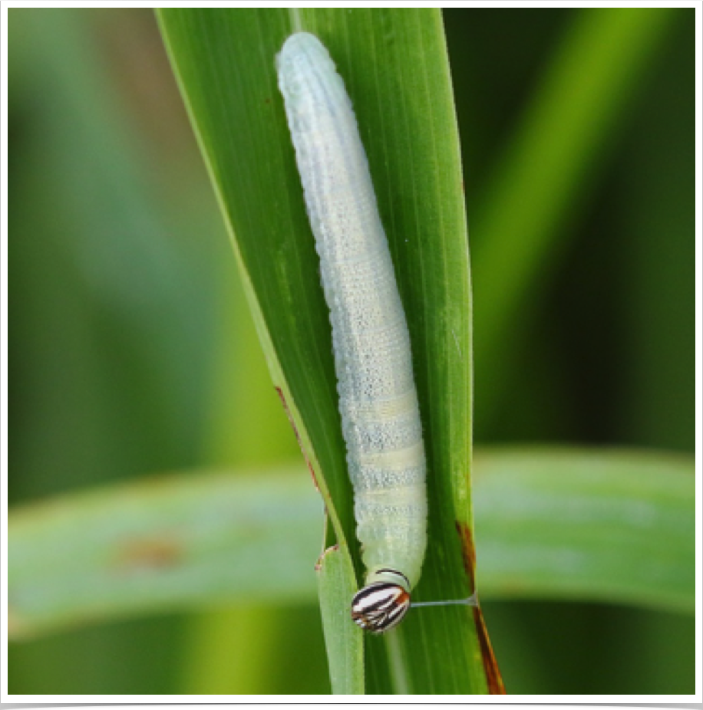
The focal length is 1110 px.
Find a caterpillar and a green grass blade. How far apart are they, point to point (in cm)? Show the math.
Caterpillar: pixel (359, 331), depth: about 7.1 cm
Green grass blade: pixel (292, 285), depth: about 6.9 cm
Offset in the image plane: about 0.5 cm
Depth offset = 7.1 - 6.9 = 0.2 cm
Total distance = sqrt(offset in the image plane^2 + depth offset^2) = sqrt(0.5^2 + 0.2^2) = 0.5 cm
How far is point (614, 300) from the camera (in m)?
0.100
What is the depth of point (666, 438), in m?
0.101
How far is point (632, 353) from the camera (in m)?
0.101
